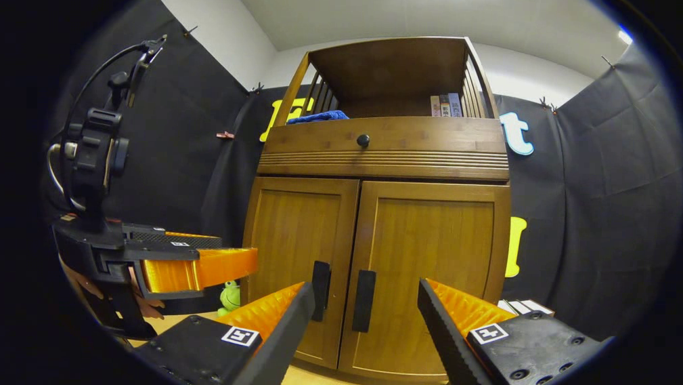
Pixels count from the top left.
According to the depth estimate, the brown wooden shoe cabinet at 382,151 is 0.418 m from the camera.
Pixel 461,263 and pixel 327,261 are 0.250 m apart.
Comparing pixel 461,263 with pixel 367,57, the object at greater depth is pixel 367,57.
